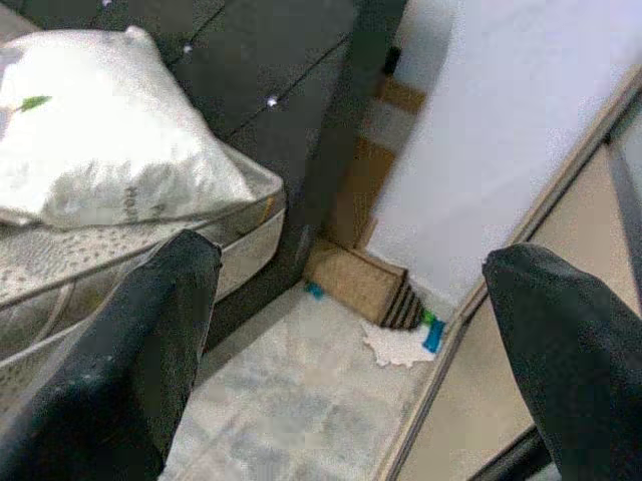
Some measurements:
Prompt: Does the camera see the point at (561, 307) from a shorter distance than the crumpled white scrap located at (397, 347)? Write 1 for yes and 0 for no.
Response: 1

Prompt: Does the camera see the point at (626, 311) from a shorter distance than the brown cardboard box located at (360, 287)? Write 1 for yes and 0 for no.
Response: 1

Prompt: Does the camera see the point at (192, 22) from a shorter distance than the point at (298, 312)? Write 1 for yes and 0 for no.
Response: 1

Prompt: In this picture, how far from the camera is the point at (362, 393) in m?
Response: Its depth is about 1.007 m.

